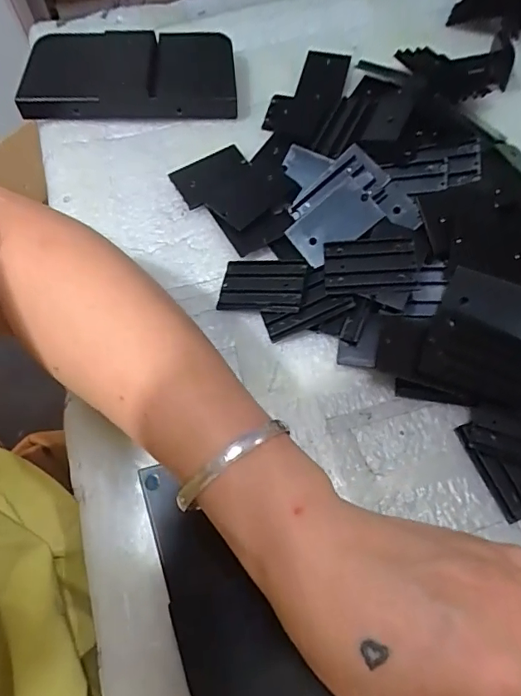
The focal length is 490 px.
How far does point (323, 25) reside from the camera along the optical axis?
1.385ft

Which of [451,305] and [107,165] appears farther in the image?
[107,165]

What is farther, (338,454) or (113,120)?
(113,120)

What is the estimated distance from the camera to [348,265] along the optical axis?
0.971 feet

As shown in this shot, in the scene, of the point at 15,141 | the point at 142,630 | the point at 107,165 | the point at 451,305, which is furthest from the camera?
the point at 15,141

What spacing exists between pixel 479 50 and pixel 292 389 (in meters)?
0.322

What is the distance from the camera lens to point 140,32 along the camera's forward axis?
1.245 ft

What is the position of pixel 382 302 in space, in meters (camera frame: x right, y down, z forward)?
(0.072, -0.027, 0.292)

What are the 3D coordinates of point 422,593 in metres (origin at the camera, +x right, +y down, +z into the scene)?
(0.052, 0.078, 0.157)

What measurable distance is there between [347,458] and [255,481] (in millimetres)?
103

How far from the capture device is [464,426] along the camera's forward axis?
276 millimetres

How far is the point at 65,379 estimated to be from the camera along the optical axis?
22.6cm

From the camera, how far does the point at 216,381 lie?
0.209 metres

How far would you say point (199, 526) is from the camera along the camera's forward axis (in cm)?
23.8

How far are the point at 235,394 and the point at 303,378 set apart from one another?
0.308ft

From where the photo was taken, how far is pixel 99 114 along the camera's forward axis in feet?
1.244

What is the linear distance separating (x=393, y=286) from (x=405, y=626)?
0.616 ft

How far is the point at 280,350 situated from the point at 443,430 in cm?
10.5

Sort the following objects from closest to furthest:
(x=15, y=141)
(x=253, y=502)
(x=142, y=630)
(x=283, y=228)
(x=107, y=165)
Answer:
(x=253, y=502), (x=142, y=630), (x=283, y=228), (x=107, y=165), (x=15, y=141)

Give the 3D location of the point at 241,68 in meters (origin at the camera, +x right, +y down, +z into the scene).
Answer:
(-0.016, -0.235, 0.413)

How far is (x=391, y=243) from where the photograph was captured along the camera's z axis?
11.75 inches

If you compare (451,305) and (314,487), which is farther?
(451,305)

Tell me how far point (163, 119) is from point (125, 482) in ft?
0.901
